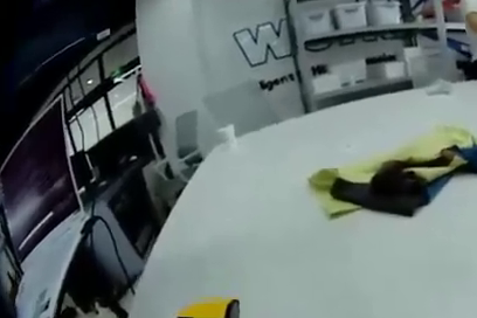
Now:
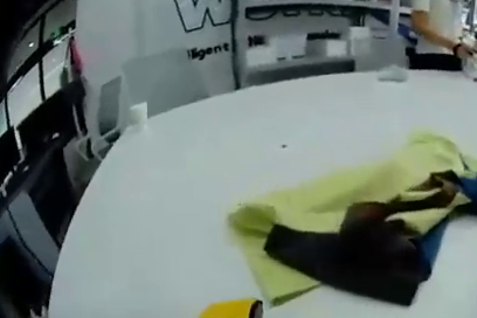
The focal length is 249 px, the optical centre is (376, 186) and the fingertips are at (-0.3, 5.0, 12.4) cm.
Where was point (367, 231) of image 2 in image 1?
[389, 175]
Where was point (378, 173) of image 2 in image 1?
[404, 150]
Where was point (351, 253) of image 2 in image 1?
[378, 189]
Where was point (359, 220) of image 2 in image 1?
[384, 170]
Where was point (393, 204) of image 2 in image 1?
[408, 161]
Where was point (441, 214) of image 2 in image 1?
[444, 171]
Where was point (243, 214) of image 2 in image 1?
[318, 176]
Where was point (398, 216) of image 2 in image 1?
[411, 169]
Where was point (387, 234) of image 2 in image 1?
[401, 177]
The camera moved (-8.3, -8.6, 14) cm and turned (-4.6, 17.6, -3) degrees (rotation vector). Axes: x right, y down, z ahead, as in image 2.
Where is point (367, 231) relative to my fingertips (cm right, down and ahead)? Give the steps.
Same point in image 1: (389, 175)
Lens distortion: small
With the camera's turn undone = (389, 175) rotated by (4.6, -17.6, 3) degrees = (312, 153)
Parallax in y = 153 − 231 = -78 px
Pixels from centre = 153 − 186 = -33 px
Depth = (focal length × move down − pixels from centre × move ahead) ÷ parallax = (249 × (-8.6) − (-33) × 14) ÷ (-78) = (-2141.4 − (-462)) ÷ (-78) = -1679.4 ÷ (-78) = 21.5 cm
Right of the camera = (x − centre x) × depth ÷ focal length = (367 − 376) × 21.5 ÷ 249 = -0.8 cm
Down from the camera = (y − centre y) × depth ÷ focal length = (231 − 186) × 21.5 ÷ 249 = 3.9 cm
From the fingertips = (right, down, depth) − fingertips = (-0.8, 3.9, 21.5) − (-0.3, 5.0, 12.4) = (-0.5, -1.1, 9.1) cm
Would closing now pinch that exact spot? no
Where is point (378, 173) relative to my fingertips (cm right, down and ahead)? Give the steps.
Same point in image 1: (404, 150)
Lens distortion: small
With the camera's turn undone = (404, 150) rotated by (4.6, -17.6, 3) degrees = (329, 128)
Parallax in x = 329 − 378 = -49 px
Pixels from centre = 329 − 376 = -47 px
Depth = (focal length × move right − pixels from centre × move ahead) ÷ parallax = (249 × (-8.3) − (-47) × 14) ÷ (-49) = (-2066.7 − (-658)) ÷ (-49) = -1408.7 ÷ (-49) = 28.7 cm
Right of the camera = (x − centre x) × depth ÷ focal length = (378 − 376) × 28.7 ÷ 249 = 0.2 cm
Down from the camera = (y − centre y) × depth ÷ focal length = (173 − 186) × 28.7 ÷ 249 = -1.5 cm
From the fingertips = (right, down, depth) − fingertips = (0.2, -1.5, 28.7) − (-0.3, 5.0, 12.4) = (0.5, -6.5, 16.3) cm
Would closing now pinch that exact spot? no
